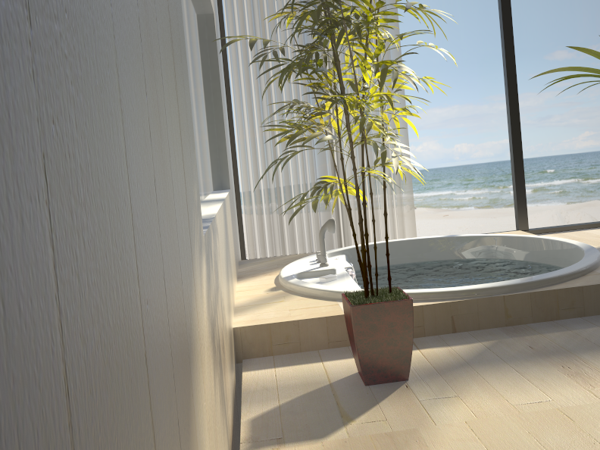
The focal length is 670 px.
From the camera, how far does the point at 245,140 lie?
454 cm

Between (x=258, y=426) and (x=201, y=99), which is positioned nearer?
(x=258, y=426)

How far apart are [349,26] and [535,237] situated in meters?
2.15

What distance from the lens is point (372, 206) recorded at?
2.15m

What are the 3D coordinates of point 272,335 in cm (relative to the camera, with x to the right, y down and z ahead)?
(-10, 42, 258)

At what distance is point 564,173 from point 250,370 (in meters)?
13.8

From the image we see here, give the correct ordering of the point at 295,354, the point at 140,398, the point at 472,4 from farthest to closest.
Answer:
1. the point at 472,4
2. the point at 295,354
3. the point at 140,398

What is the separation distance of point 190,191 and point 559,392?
4.21 ft

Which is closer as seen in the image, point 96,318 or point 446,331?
point 96,318

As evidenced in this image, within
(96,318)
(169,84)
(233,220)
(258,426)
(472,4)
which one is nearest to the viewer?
(96,318)

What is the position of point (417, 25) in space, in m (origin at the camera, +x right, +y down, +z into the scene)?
(2.64, -4.50, 14.75)

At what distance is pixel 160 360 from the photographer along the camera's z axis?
0.76m

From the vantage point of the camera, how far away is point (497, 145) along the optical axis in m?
14.9

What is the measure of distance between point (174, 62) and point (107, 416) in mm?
835

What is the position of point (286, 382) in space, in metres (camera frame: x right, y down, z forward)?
(-0.04, 0.52, 2.28)

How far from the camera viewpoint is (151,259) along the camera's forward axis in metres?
0.76

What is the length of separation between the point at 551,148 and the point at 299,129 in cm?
1382

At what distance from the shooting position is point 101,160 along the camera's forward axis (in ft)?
1.79

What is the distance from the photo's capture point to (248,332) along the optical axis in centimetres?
257

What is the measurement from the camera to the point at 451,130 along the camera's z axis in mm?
14979

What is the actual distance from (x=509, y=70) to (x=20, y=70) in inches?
190

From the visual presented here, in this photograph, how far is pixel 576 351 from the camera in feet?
7.49

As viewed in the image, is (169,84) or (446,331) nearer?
(169,84)
